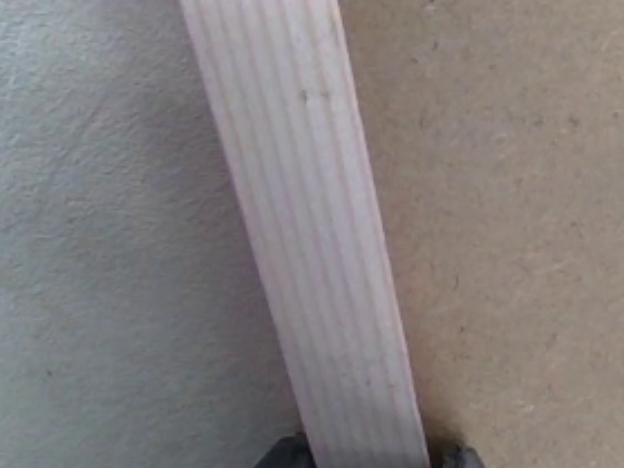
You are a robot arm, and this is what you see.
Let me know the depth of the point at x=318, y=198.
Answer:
Somewhere near 11.4 cm.
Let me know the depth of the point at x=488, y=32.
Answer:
Somewhere near 11.3 cm.
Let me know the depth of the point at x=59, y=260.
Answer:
Somewhere near 12.6 cm.
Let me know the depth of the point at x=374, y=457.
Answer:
Somewhere near 13.4 cm.
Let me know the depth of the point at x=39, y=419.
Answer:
Somewhere near 13.8 cm.
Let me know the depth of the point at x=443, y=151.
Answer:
Somewhere near 12.0 cm.
